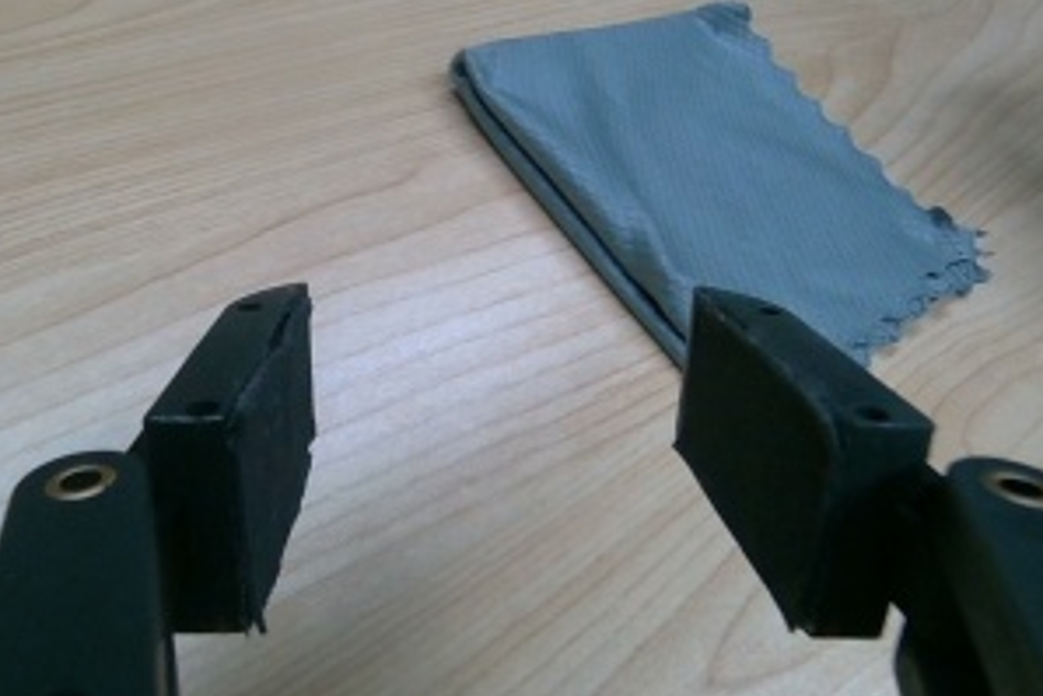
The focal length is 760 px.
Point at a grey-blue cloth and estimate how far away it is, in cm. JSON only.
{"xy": [705, 187], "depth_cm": 21.8}
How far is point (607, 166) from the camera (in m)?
0.203
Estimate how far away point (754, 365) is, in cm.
8.1
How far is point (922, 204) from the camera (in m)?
0.239
